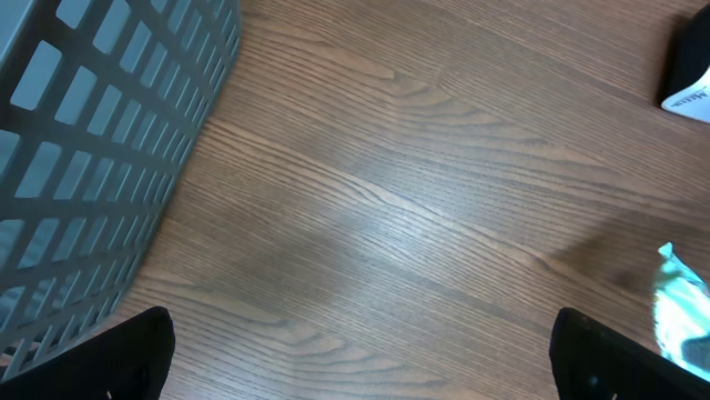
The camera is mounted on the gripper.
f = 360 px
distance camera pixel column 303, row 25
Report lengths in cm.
37.9
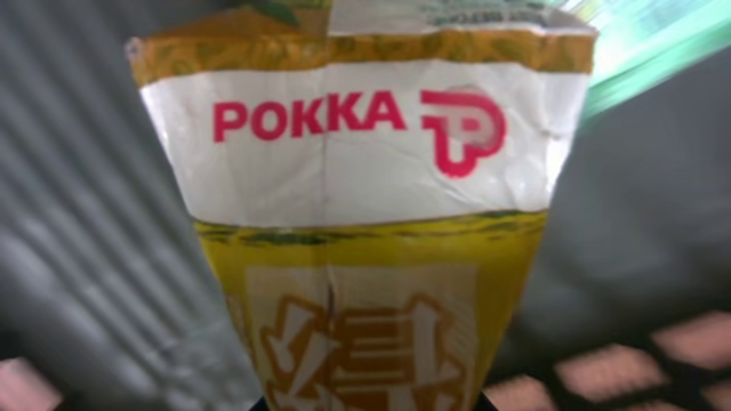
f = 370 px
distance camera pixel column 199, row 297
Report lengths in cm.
15.4
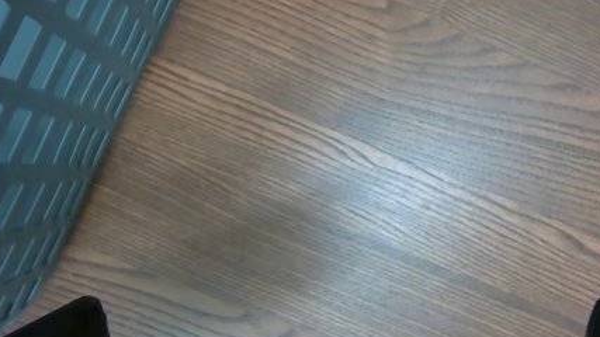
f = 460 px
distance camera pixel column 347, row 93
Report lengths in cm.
37.5
